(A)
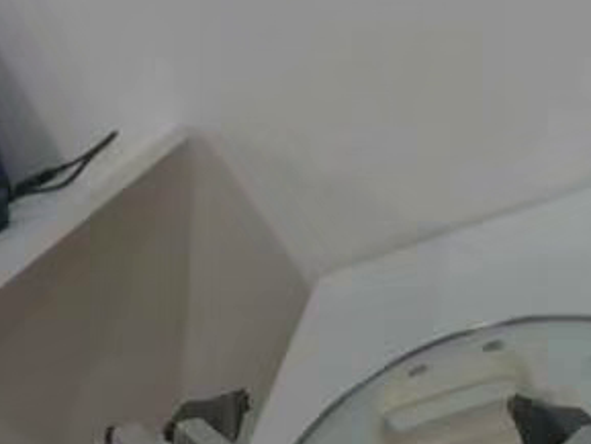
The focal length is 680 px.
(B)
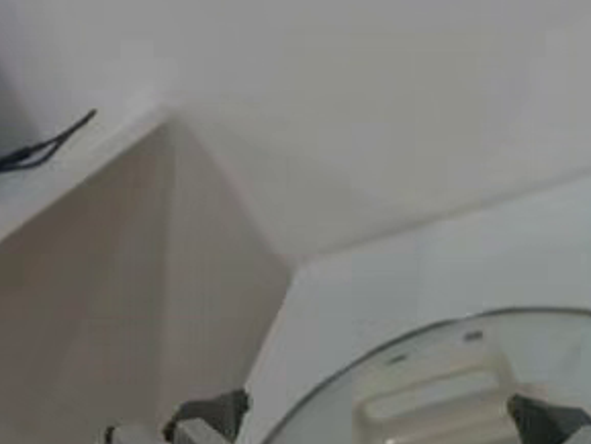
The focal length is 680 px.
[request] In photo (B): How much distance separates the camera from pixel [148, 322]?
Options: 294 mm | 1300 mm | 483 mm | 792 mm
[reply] 792 mm
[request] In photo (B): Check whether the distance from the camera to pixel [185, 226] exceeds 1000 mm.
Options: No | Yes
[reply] No
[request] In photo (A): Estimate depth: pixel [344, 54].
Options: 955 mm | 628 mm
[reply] 628 mm
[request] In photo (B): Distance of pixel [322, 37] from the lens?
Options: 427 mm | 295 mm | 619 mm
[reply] 619 mm
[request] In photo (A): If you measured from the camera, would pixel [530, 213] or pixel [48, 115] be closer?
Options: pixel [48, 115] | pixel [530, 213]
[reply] pixel [530, 213]
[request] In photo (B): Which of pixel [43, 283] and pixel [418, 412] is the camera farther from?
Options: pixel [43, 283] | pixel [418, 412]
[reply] pixel [43, 283]
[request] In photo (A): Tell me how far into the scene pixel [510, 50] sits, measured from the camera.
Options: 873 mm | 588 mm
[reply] 588 mm
